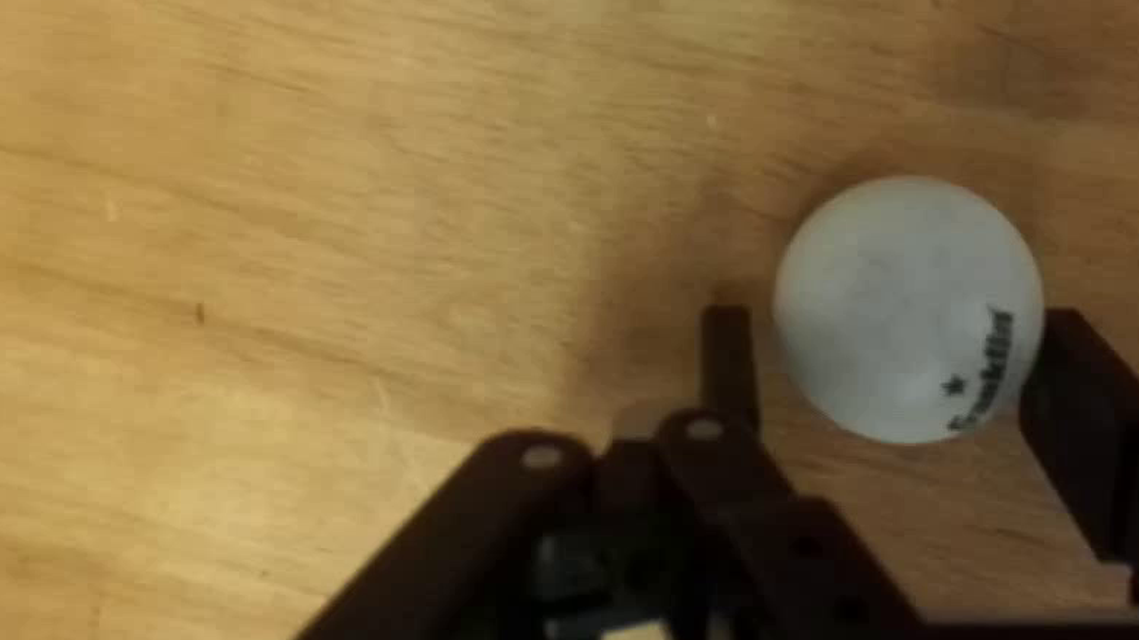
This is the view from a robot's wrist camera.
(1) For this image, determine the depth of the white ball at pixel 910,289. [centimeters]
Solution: About 15.3 centimeters.
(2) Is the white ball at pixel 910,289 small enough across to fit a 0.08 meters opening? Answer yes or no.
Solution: Yes.
